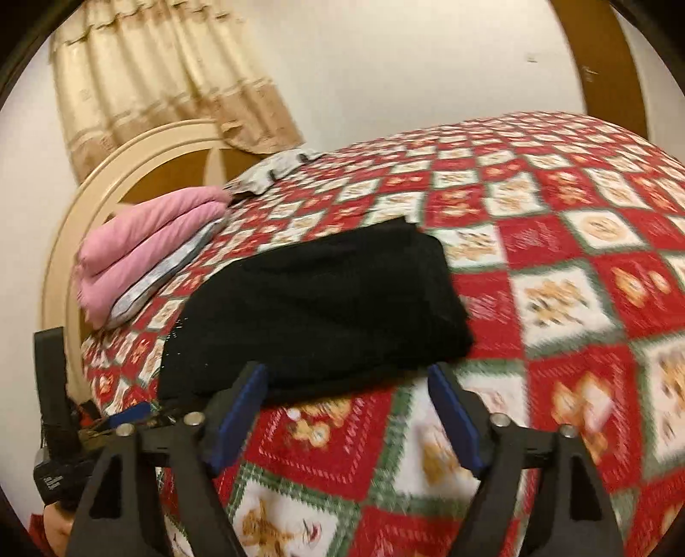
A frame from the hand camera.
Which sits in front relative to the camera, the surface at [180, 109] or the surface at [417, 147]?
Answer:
surface at [417, 147]
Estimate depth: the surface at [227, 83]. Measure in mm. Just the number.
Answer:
1197
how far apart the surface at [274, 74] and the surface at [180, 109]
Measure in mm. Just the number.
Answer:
1020
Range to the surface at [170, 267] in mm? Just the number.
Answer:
588
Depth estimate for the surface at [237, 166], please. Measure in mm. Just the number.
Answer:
1290
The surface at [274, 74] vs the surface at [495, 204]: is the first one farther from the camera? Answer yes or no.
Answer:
yes
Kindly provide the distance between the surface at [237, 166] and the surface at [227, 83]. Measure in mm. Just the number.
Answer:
630
